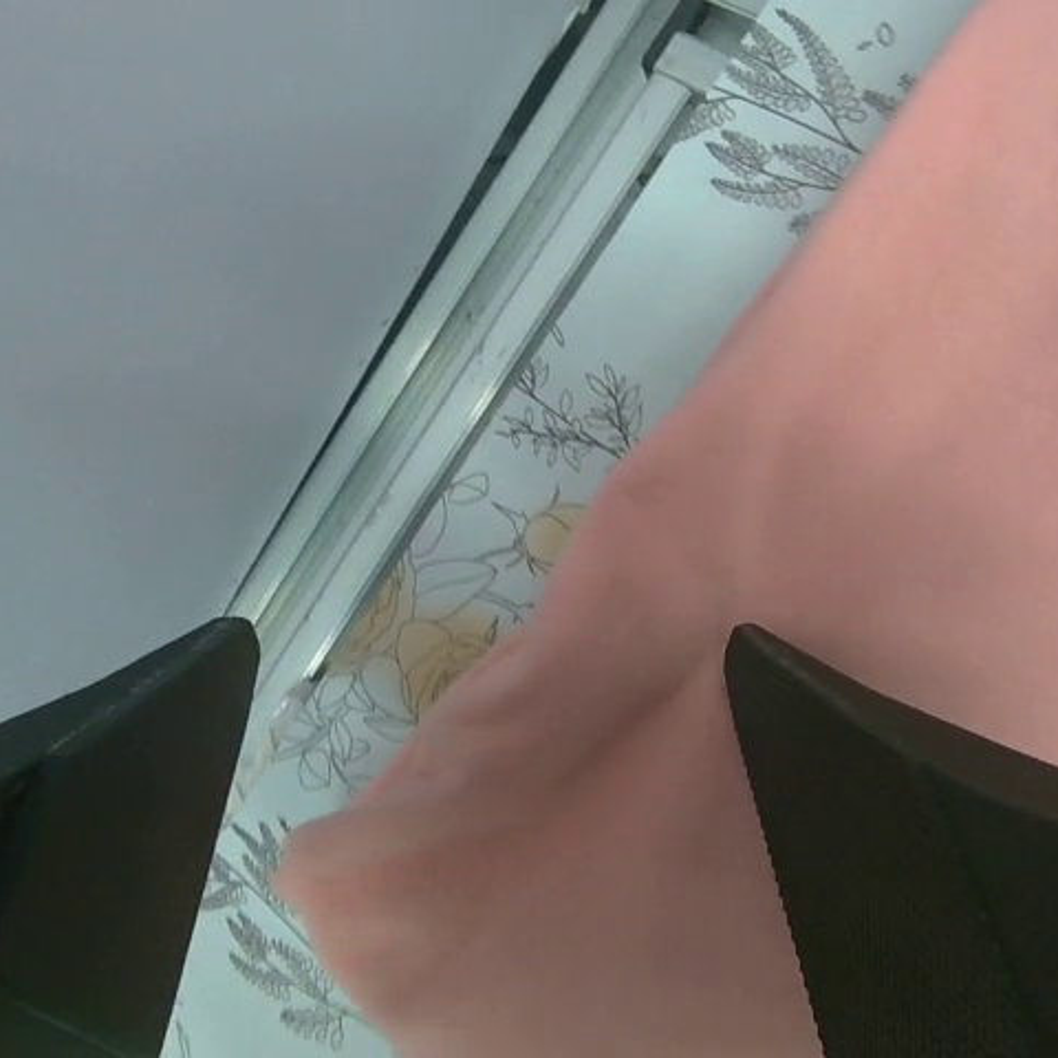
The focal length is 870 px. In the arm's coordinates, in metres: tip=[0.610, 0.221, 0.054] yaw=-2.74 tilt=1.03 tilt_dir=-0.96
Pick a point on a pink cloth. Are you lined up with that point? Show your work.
Pink cloth: at (933, 472)
Going straight down, the gripper lands at: (497, 641)
Error right in the picture ≈ 0.074 m
Error up in the picture ≈ 0.028 m
Picture right, in the arm's axes = (cos(yaw), sin(yaw)) = (cos(-2.74), sin(-2.74)) = (-0.920, -0.391)
Picture up, in the arm's axes = (-sin(yaw), cos(yaw)) = (0.391, -0.920)
Move = error right × picture right + error up × picture up = 0.074 × (-0.920, -0.391) + 0.028 × (0.391, -0.920) = (-0.057, -0.055) m
Target = tip + move = (0.610, 0.221) + (-0.057, -0.055) = (0.553, 0.166) m
Length of the move = √((-0.057)² + (-0.055)²) = 0.079 m
Lined up (within 0.02 m)? 0.079 ≥ 0.02, so no
